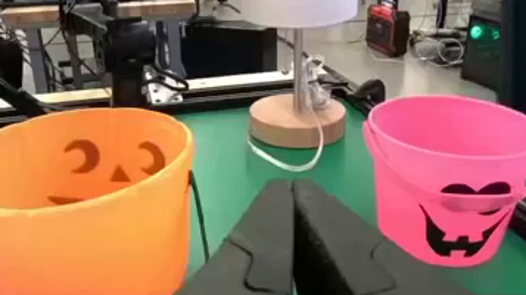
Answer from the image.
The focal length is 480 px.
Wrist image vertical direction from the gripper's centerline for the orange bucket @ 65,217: Down.
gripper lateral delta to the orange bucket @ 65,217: 11.2 cm left.
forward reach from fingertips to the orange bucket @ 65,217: 14.7 cm.
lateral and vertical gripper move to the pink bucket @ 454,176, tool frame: 15.8 cm right, 11.3 cm down.
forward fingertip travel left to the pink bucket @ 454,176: 24.2 cm.
